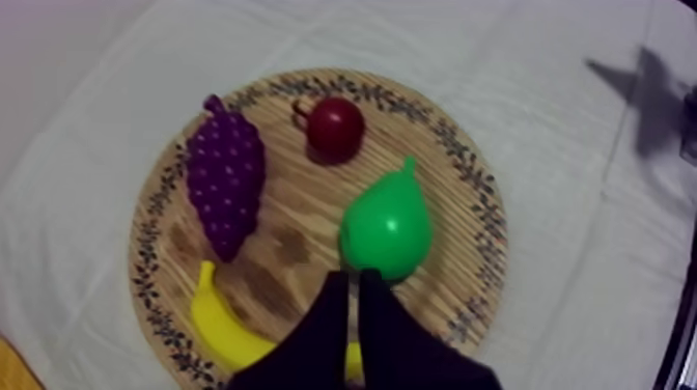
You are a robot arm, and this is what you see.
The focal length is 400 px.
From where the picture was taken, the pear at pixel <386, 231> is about 10.5 in away.
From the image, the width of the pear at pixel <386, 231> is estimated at 2.5 in.
